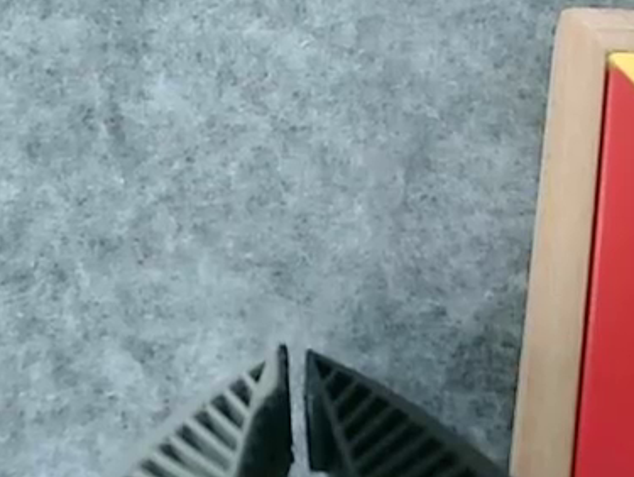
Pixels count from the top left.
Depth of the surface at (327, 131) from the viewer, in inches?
about 6.7 inches
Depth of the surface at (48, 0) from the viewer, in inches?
about 7.6 inches
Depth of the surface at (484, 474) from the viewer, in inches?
about 3.7 inches
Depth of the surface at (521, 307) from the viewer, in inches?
about 6.1 inches
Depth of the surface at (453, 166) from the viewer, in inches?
about 6.5 inches
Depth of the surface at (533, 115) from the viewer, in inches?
about 6.4 inches
